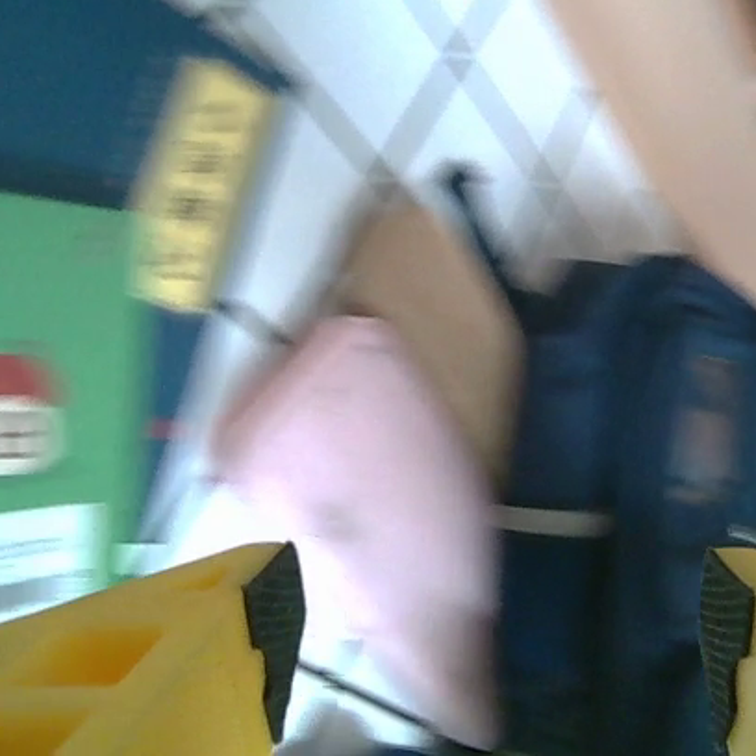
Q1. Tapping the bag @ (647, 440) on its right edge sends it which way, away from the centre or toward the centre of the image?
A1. Toward the centre

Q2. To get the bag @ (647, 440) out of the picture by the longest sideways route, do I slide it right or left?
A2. Left

